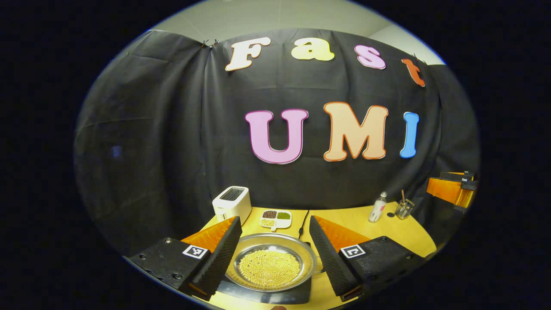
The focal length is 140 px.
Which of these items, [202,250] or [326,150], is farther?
[326,150]

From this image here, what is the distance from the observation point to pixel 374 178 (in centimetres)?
59.8

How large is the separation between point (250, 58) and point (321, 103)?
0.53 m

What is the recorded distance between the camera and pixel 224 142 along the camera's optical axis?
70.2cm

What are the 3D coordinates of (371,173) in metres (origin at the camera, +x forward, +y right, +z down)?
(0.595, 0.502, 0.091)

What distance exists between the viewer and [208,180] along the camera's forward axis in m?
0.75

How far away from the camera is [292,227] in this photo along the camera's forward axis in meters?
0.55

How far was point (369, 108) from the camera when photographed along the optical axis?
0.50m

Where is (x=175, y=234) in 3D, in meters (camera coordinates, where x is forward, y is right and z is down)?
(0.489, -0.550, 0.475)

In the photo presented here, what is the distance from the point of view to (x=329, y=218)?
589mm

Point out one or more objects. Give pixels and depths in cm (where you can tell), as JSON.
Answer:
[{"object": "induction cooktop", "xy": [275, 295]}, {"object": "sectioned dish", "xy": [275, 218], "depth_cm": 61.5}, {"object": "pot", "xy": [270, 267]}, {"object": "bottle", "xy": [378, 207], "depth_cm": 46.0}, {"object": "toaster", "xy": [231, 204], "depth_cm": 51.5}, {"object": "tabletop", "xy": [357, 221], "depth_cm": 52.4}]

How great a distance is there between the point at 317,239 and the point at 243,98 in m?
0.73

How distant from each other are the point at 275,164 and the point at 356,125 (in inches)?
17.46

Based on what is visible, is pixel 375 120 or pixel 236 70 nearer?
pixel 375 120

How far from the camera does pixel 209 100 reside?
67.5cm

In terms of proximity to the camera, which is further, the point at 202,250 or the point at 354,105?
the point at 354,105

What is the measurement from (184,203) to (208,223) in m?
0.22

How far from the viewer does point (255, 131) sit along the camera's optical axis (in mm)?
663
